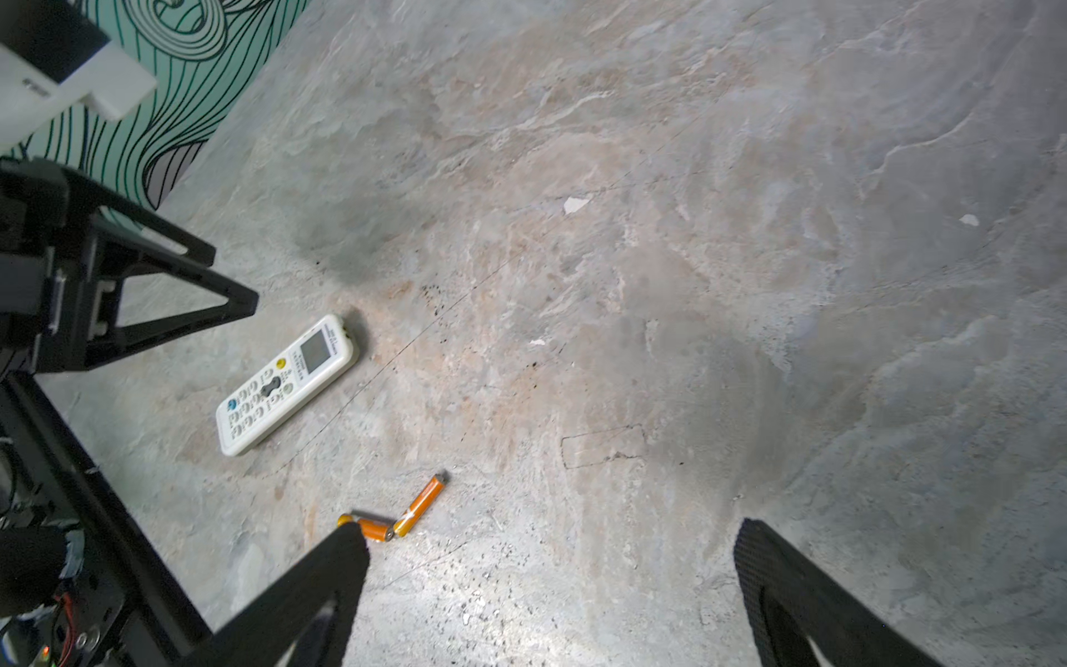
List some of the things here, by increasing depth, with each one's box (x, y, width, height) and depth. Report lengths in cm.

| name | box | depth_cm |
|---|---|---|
| orange battery | [393, 475, 52, 62] | 25.4 |
| white remote control | [216, 314, 143, 142] | 30.4 |

